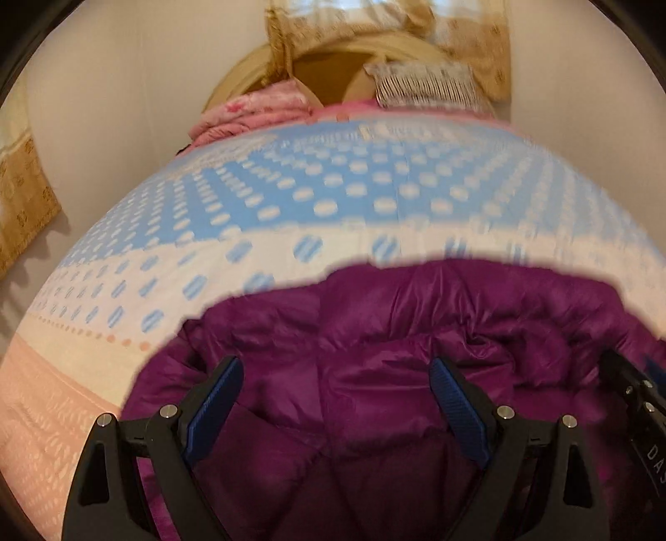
Tell me the distance from the viewpoint to the purple quilted puffer jacket at column 374, row 374.
That's 113 mm.

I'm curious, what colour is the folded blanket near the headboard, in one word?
Pink

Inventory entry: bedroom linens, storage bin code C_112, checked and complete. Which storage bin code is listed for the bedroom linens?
C_112

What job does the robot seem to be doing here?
It seems to be handling a puffer jacket laid out on a bed, perhaps to fold or arrange it.

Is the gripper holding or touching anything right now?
Its fingers are at the puffer jacket and seem to be touching it, but a firm grip isn't clear.

For the log: distance between the point at column 249, row 398 and the point at column 377, row 118?
Straight line: 895 mm.

